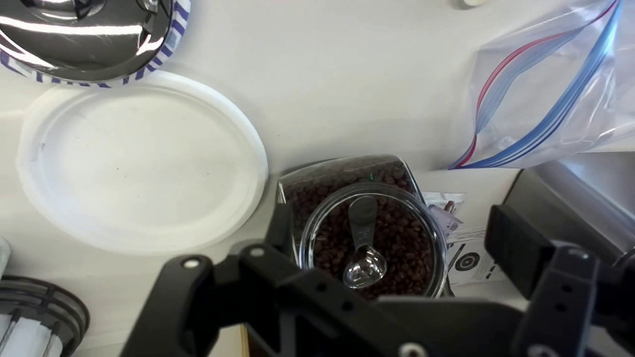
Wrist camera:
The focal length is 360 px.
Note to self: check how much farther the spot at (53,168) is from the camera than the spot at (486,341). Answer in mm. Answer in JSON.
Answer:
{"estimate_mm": 267}
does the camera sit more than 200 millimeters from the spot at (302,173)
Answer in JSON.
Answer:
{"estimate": true}
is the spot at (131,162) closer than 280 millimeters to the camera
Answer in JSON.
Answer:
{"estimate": false}
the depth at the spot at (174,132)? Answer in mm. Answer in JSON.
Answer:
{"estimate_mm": 360}
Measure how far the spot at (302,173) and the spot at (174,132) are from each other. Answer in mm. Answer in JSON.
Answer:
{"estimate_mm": 133}
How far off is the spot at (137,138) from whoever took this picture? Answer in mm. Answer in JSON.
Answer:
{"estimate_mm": 355}
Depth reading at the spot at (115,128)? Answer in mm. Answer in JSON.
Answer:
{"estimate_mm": 344}
